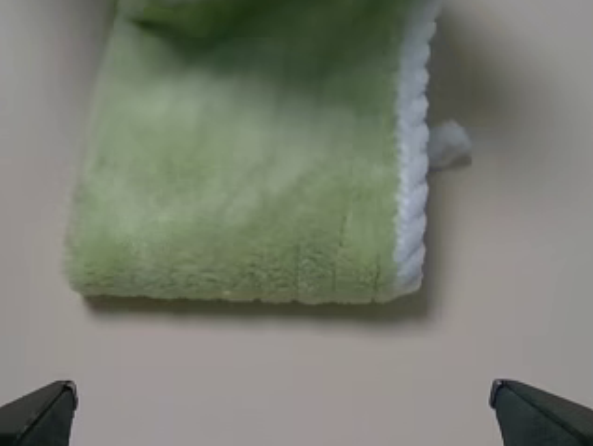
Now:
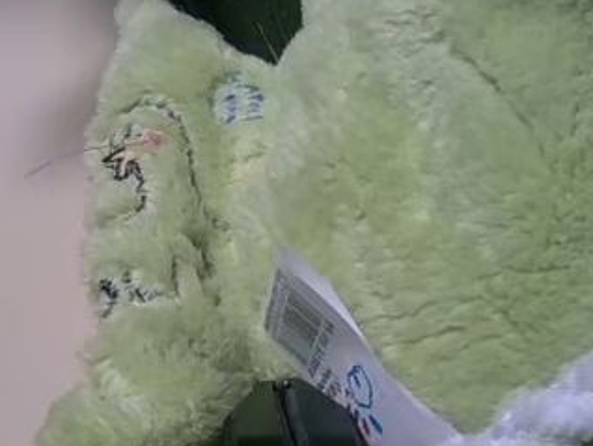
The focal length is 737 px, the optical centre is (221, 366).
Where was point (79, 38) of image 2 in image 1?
out of view
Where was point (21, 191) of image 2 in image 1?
[26, 81]
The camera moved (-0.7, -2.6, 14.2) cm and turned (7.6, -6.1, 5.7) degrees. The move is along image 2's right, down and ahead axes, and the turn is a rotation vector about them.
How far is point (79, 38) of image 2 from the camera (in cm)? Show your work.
In image 1: out of view, so can't triangulate
Estimated depth ≈ 20.5 cm
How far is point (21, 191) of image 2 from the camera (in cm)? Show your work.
In image 1: (26, 81)
Lens distortion: small
Without the rotation = (26, 81) rotated by (-7.6, 6.1, -5.7) degrees = (93, 209)
Shift in x = 93 − 21 = 72 px
Pixels from centre = 93 − 221 = -128 px
Depth = (focal length × move right − pixels from centre × move ahead) ÷ shift = (737 × (-0.7) − (-128) × 14.2) ÷ 72 = (-515.9 − (-1817.6)) ÷ 72 = 1301.7 ÷ 72 = 18.1 cm
